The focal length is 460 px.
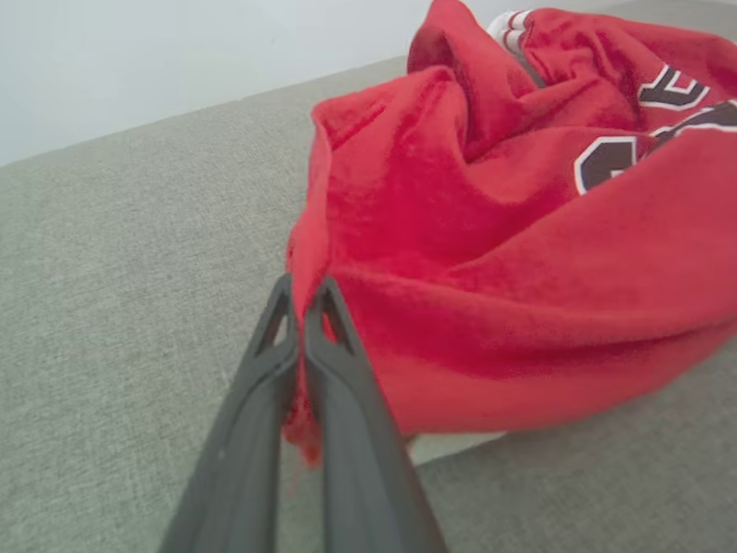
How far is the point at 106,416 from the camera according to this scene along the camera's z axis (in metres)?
0.142

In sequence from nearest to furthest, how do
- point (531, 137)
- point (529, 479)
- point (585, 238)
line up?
1. point (529, 479)
2. point (585, 238)
3. point (531, 137)

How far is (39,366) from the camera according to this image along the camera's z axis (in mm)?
155

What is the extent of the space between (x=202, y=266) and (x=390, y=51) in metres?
0.502

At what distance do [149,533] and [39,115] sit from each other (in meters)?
0.487

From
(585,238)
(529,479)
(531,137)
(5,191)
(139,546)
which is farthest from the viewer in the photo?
(5,191)

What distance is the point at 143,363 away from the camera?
0.516 ft

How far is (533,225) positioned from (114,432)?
15.9 cm

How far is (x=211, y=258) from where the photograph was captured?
196mm

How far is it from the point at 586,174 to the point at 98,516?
21.7 cm

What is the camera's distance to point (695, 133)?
0.193 metres

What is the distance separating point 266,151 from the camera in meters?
0.268

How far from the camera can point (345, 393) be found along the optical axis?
72 mm

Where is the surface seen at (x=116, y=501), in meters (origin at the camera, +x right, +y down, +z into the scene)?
(-0.076, 0.069, 0.126)

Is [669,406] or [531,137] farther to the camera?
[531,137]

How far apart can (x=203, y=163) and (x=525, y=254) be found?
194 mm

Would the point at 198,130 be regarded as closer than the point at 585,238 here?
No

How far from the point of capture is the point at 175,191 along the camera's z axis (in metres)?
0.238

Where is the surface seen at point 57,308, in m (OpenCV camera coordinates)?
(-0.134, 0.014, 0.175)

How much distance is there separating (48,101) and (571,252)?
514 millimetres

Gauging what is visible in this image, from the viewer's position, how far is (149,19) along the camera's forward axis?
1.419 ft

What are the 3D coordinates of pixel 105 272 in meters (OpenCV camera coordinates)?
(-0.120, -0.002, 0.190)
